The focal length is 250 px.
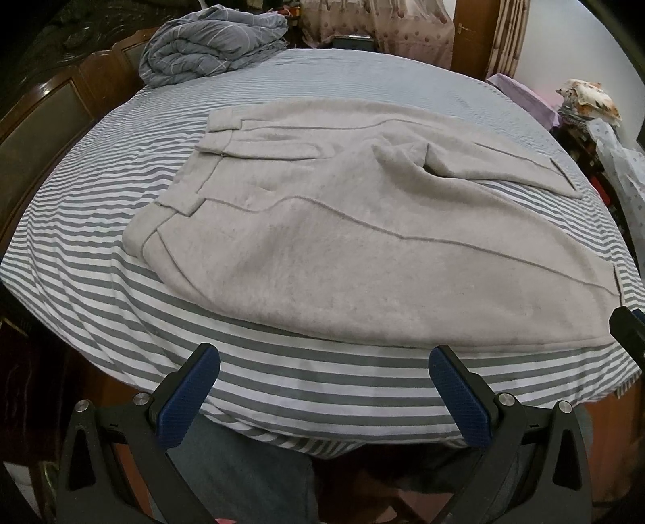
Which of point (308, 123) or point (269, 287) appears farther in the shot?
point (308, 123)

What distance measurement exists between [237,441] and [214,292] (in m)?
0.145

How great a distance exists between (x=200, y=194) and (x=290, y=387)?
0.782ft

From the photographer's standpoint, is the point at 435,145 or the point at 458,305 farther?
the point at 435,145

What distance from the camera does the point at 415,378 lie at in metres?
0.194

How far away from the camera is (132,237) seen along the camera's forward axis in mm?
216

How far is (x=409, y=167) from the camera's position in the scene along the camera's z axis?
0.274 m

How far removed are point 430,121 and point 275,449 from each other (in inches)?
24.21

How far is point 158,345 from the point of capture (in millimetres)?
198

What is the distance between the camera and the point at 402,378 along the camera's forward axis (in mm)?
195

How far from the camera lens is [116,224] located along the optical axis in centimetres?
26.0

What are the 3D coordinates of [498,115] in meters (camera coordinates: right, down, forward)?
(0.582, -0.523, 0.549)

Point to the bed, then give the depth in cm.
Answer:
[282,382], 19.5 cm

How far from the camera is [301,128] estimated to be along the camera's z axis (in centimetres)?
35.8

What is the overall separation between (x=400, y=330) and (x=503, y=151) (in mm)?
489

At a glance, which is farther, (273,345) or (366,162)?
(366,162)

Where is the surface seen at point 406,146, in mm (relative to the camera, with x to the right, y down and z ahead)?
(111, -168, 288)

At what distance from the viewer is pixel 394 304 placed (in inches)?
8.68

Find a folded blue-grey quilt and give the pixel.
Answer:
[210,44]
